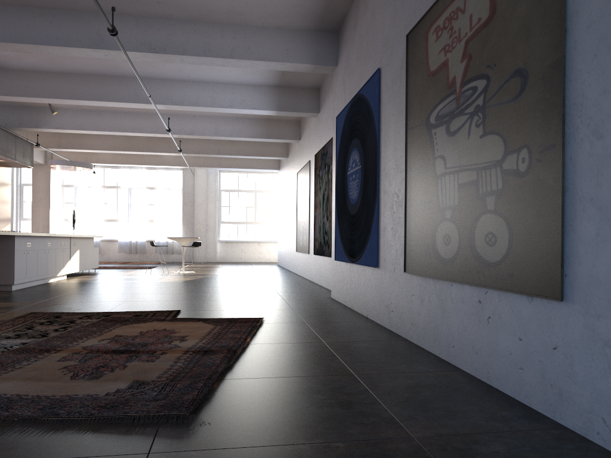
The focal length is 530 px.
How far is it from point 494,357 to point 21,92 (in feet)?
32.7

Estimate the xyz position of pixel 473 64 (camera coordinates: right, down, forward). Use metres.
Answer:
(0.94, -1.14, 3.41)

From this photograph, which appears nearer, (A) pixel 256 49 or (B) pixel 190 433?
(B) pixel 190 433

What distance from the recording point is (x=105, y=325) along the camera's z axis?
503 cm

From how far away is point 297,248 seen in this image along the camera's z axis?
13928 millimetres

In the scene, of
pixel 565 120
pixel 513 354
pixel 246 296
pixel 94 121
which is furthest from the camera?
pixel 94 121

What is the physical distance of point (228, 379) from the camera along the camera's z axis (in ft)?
10.6

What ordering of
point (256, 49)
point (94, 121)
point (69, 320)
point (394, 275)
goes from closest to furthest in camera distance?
point (394, 275) < point (69, 320) < point (256, 49) < point (94, 121)

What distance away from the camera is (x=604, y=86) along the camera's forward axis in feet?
7.31

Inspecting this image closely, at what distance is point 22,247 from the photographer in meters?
8.91

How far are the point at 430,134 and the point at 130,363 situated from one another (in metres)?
2.74

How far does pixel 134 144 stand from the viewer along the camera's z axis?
15617mm

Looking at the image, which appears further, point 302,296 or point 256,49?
point 302,296

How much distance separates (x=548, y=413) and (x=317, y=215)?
8.48 m

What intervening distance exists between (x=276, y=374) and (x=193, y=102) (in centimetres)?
812

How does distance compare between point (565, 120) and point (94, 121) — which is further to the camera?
point (94, 121)

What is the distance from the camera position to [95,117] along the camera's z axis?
41.7 ft

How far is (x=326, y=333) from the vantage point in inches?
194

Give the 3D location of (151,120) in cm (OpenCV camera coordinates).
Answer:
(-432, -294, 1294)

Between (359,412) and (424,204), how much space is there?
2.07 m

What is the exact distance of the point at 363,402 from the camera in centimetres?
279

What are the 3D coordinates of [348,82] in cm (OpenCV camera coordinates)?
(28, -212, 708)

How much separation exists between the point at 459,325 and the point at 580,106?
5.61 ft
